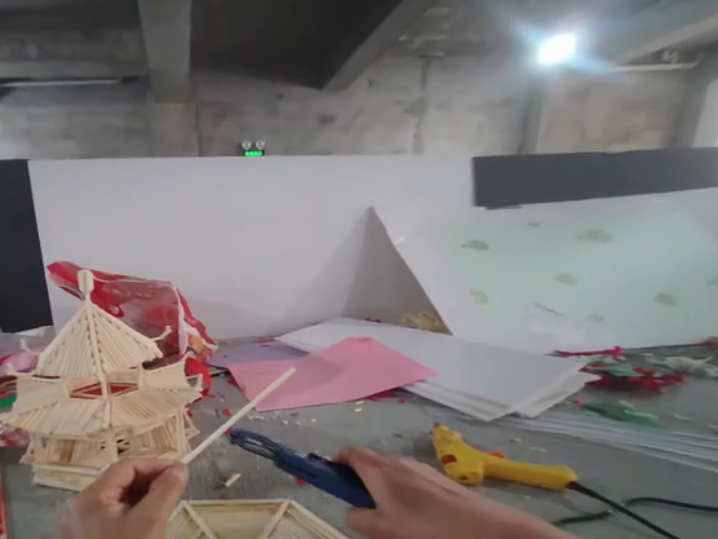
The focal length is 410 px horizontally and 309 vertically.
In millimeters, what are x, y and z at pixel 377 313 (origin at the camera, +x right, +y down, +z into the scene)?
(43, 155, 1135)

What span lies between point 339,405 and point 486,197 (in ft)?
3.115

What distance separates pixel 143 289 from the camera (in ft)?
2.525

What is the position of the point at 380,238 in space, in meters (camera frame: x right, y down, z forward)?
(0.040, -0.097, 1.151)

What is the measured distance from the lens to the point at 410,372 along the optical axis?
711 millimetres

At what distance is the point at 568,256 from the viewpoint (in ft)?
4.060

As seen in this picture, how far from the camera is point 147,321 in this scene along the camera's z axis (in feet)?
2.155

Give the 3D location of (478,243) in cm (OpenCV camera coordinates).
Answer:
(26.7, -7.3, 118.5)

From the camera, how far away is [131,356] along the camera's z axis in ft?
1.186

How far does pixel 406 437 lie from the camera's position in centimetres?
52.2

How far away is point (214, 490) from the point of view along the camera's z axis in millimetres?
350

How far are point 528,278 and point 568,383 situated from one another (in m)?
0.430

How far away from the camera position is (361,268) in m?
1.158

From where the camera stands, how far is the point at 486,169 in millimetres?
1315
